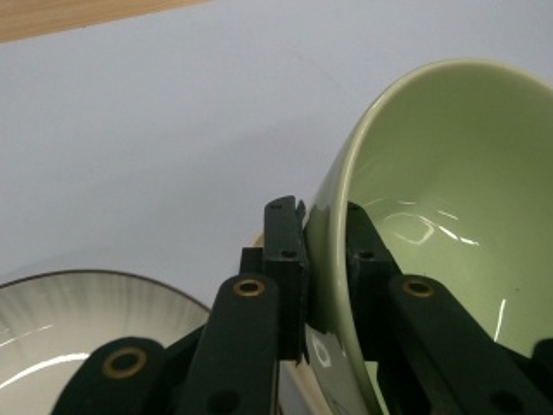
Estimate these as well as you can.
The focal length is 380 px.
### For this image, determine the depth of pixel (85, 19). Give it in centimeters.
I'd estimate 32.0 centimeters.

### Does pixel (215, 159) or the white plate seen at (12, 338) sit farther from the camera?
Pixel (215, 159) is further away.

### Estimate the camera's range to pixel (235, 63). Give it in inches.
Pixel (235, 63) sits about 11.8 inches away.

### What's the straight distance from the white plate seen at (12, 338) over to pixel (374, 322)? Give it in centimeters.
17.0 centimeters

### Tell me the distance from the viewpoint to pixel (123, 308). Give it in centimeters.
It's about 17.4 centimeters away.

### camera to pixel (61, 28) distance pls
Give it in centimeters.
About 30.0 centimeters from the camera.

